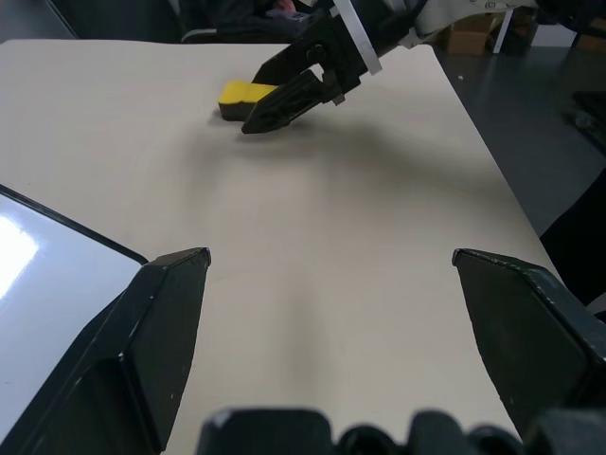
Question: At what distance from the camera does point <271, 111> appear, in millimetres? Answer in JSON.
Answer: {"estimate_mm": 320}

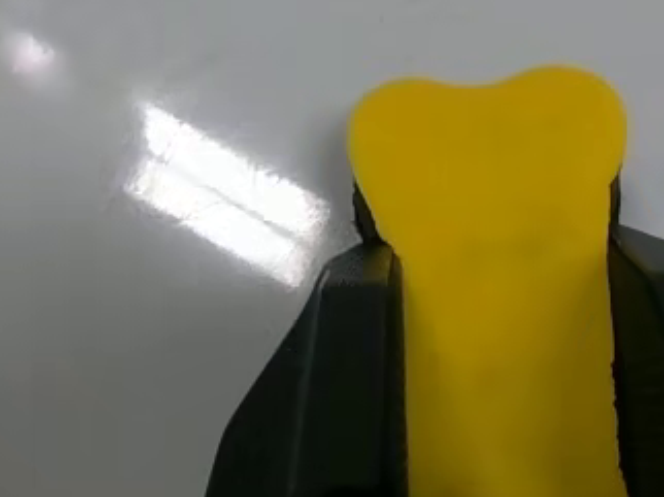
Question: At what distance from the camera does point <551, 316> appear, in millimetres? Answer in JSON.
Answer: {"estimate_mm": 87}

